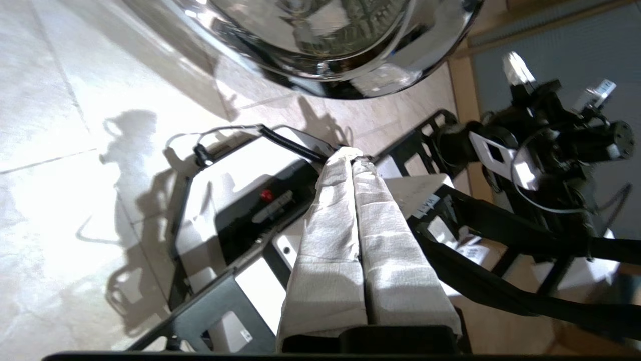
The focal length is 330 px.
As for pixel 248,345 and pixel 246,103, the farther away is pixel 246,103.
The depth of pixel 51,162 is 76.8 centimeters.
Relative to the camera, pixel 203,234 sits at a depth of 69.9 centimeters.
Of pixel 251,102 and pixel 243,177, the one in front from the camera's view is pixel 243,177.
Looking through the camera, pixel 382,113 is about 128.2 centimeters away.
